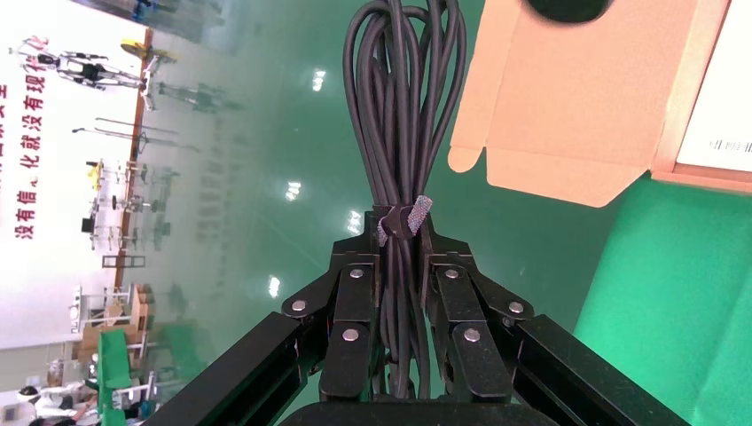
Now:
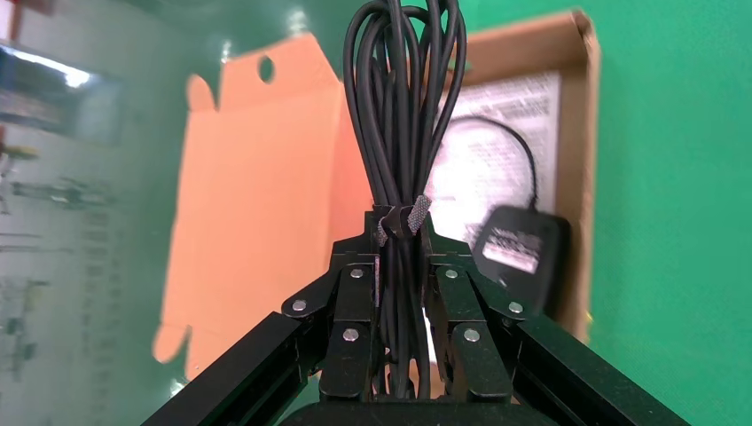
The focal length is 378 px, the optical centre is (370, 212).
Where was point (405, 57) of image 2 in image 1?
moved
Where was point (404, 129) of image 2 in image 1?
moved
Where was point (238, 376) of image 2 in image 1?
on the gripper
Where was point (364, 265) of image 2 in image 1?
on the gripper
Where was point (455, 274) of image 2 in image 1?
on the gripper
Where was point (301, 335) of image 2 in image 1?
on the gripper
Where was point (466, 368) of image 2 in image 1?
on the gripper
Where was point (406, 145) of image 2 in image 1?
moved
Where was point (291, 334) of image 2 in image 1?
on the gripper
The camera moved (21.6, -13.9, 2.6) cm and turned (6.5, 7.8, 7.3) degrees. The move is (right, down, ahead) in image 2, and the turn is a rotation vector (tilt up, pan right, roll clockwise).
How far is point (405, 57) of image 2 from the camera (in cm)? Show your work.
Match in image 1: it moved, so can't triangulate
Estimated depth ~ 13.8 cm
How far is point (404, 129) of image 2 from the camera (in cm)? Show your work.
Match in image 1: it moved, so can't triangulate
Estimated depth ~ 14.4 cm
